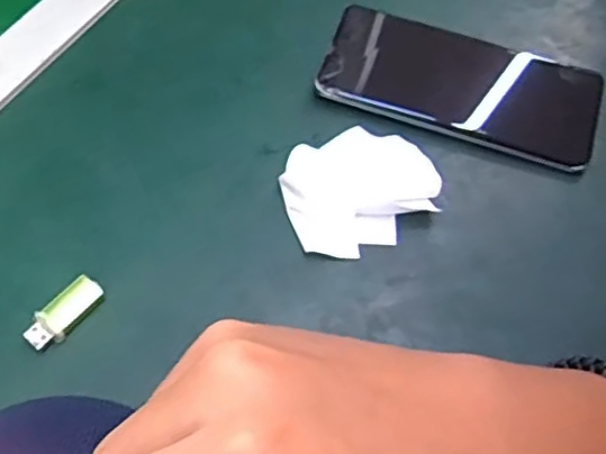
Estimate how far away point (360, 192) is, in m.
0.390
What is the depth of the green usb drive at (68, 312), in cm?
37.4
